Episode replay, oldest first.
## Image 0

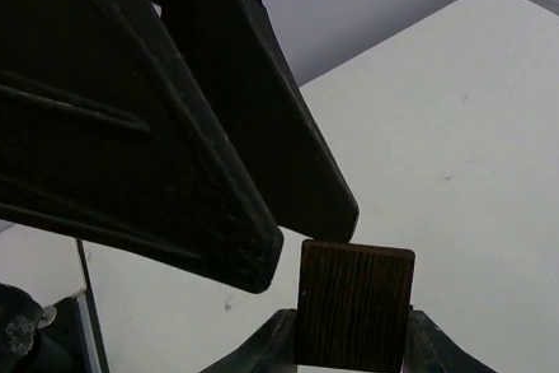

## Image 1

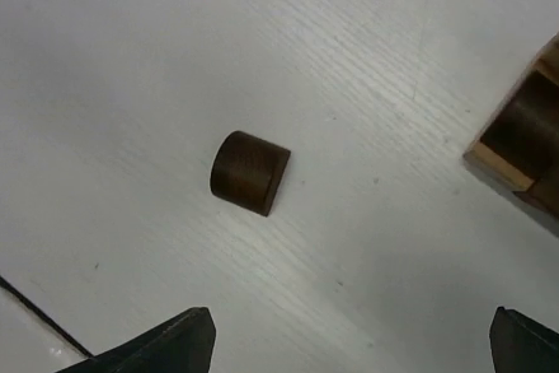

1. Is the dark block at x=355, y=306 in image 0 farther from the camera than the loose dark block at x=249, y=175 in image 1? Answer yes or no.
No
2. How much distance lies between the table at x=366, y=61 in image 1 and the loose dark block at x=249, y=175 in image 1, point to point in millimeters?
Approximately 78 mm
